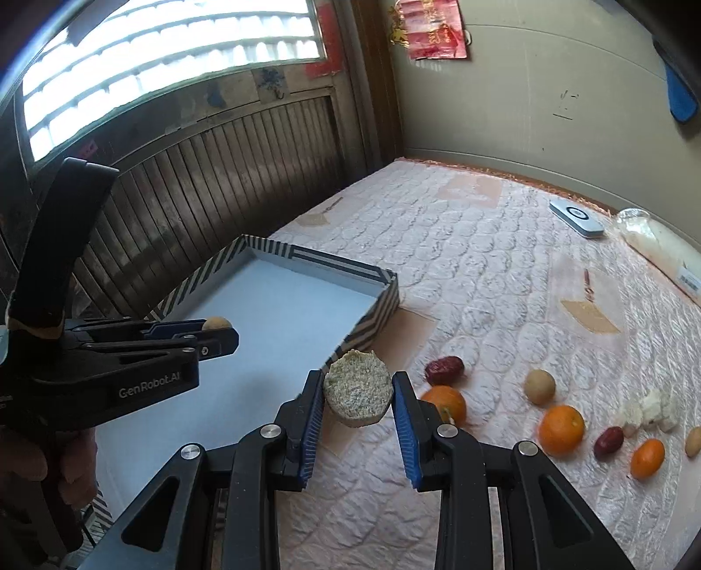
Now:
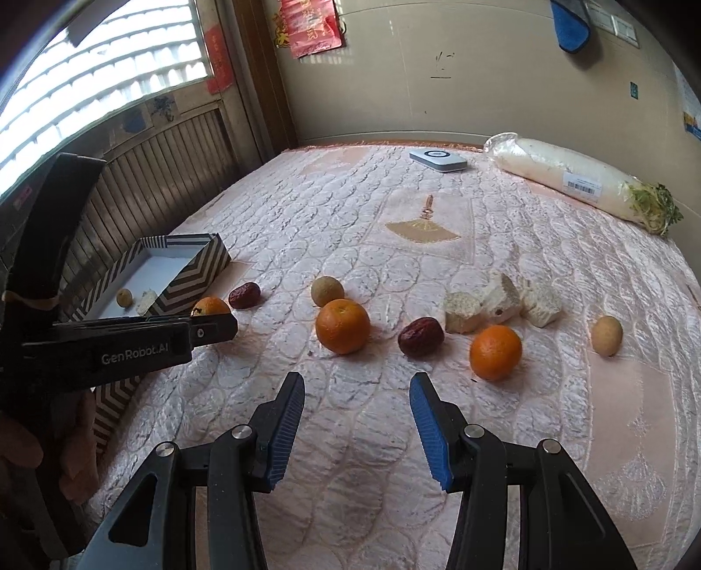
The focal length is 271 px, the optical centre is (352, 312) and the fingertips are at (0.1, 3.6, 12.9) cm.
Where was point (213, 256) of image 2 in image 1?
[388, 303]
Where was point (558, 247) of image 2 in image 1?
[675, 350]
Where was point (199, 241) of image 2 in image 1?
[356, 270]
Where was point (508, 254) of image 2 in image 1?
[649, 356]
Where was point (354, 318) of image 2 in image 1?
[581, 430]
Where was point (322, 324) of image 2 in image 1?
[556, 433]
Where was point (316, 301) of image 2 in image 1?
[529, 394]
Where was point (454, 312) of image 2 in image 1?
[630, 422]
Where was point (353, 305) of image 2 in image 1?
[578, 414]
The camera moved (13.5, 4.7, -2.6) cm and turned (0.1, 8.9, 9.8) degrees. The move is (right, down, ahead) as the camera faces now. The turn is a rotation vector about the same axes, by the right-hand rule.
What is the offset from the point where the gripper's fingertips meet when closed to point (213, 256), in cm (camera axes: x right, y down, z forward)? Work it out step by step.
Same point in image 1: (388, 303)
Lens distortion: too large to triangulate
Depth by eye ~ 24.4 cm
Right of the camera ~ -14.0 cm
Down from the camera ~ -5.6 cm
From the fingertips = (right, down, depth) - fingertips = (-14.0, -5.6, 24.4) - (0.1, 3.6, 12.9) = (-14.1, -9.2, 11.5) cm
If I closed now, would that point be between the fingertips? no
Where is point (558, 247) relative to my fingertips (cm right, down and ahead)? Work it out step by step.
Same point in image 1: (675, 350)
Lens distortion: too large to triangulate
Depth by eye ~ 20.4 cm
Right of the camera ~ 20.3 cm
Down from the camera ~ -6.3 cm
From the fingertips = (right, down, depth) - fingertips = (20.3, -6.3, 20.4) - (0.1, 3.6, 12.9) = (20.2, -9.9, 7.5) cm
If I closed now, would that point be between the fingertips? no
